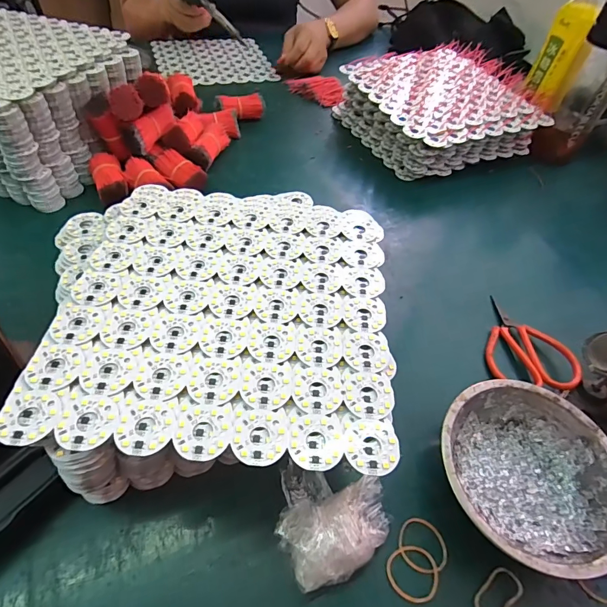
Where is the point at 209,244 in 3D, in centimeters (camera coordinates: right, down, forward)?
(-7.3, -4.6, 30.5)

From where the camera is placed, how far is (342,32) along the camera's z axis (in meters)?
0.78

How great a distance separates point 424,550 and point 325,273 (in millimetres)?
205

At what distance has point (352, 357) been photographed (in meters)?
0.25

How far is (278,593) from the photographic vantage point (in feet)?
0.83

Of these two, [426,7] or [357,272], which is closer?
[357,272]

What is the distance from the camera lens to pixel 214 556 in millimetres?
260

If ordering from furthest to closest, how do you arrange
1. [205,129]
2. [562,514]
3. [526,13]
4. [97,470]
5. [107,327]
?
[526,13] → [205,129] → [562,514] → [107,327] → [97,470]

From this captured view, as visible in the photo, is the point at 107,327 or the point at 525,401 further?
the point at 525,401

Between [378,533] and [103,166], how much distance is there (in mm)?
467

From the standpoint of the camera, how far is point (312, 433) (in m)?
0.22

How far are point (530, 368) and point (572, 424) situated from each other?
67 millimetres

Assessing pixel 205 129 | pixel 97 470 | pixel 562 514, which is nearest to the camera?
pixel 97 470

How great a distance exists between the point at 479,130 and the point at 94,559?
0.60 metres

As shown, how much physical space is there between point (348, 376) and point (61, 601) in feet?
0.73

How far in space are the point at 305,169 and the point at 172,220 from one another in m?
0.27

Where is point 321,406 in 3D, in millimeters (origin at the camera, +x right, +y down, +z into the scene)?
(11, 60, 228)

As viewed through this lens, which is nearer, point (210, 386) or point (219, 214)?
point (210, 386)

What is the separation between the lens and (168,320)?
0.26 meters

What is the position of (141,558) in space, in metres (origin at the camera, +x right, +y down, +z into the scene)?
(-0.106, 0.166, 0.256)

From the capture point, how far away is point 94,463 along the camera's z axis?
217 millimetres

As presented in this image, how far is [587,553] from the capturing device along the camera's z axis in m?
0.25

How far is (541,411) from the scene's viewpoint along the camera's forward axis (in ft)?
1.03
